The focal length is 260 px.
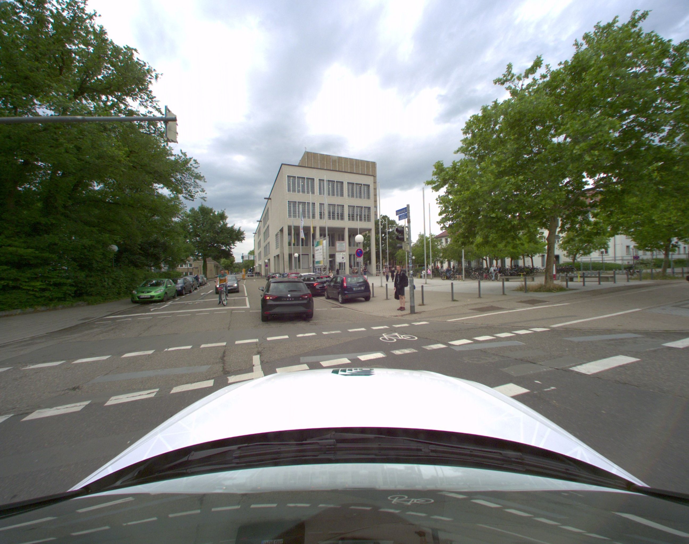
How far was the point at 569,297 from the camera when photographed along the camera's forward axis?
1131 centimetres

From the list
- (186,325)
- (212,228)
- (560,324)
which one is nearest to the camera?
(560,324)

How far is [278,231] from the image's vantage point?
1939 inches

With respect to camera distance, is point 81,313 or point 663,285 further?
point 663,285

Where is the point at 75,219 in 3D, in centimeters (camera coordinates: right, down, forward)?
(-1740, -322, 1641)

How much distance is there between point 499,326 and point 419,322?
2103 mm

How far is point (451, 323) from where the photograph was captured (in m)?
7.44

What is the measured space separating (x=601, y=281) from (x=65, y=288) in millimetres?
30640

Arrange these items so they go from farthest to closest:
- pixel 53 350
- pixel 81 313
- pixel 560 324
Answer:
1. pixel 81 313
2. pixel 560 324
3. pixel 53 350

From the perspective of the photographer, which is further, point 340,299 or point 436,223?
point 436,223

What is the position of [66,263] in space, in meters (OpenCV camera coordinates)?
(-15.14, -0.37, 13.81)

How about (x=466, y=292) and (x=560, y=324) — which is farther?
(x=466, y=292)

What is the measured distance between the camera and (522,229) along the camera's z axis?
15835 mm

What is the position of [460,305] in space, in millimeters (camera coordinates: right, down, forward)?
(4471, 1387, 10333)

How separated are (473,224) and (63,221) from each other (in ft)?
75.8

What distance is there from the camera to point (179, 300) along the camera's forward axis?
17.2m

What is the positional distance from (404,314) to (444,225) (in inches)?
338

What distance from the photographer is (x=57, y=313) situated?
38.4 ft

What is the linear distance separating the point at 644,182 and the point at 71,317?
80.6 ft

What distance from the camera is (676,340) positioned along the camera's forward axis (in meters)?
5.24

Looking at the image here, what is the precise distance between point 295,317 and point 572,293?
13.0 metres

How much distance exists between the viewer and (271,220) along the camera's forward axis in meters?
59.7

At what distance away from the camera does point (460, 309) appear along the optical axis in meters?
9.66
